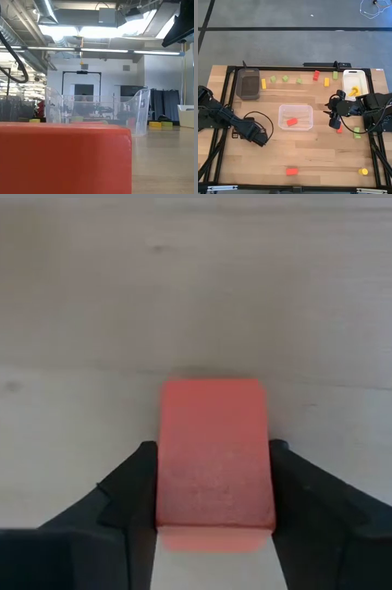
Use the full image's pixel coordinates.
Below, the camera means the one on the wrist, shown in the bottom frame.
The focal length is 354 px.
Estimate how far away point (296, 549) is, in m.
0.073
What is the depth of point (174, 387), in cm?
9.8
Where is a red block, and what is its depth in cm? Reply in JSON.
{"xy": [215, 443], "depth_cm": 9.1}
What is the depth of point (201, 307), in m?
0.100
